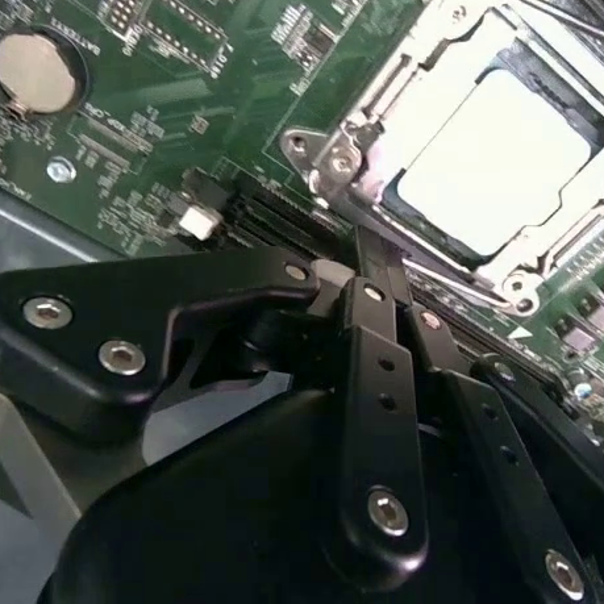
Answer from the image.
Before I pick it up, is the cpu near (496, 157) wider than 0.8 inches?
yes
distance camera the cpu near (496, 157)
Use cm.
About 14.4 centimeters from the camera.
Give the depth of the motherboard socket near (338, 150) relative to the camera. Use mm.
It's about 145 millimeters away.
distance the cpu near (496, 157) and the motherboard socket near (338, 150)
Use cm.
Somewhere around 4.4 centimeters.
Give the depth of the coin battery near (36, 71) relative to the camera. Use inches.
Approximately 5.2 inches.
